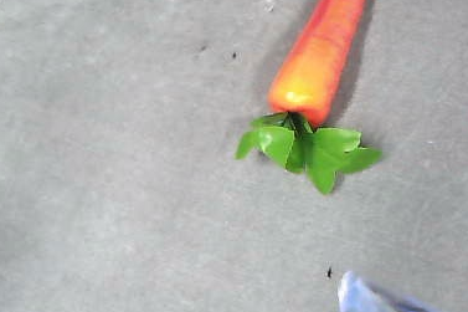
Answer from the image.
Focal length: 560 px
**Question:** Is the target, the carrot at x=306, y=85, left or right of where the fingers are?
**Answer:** right

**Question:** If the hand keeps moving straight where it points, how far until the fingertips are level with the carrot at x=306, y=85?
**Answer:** 21.9 cm

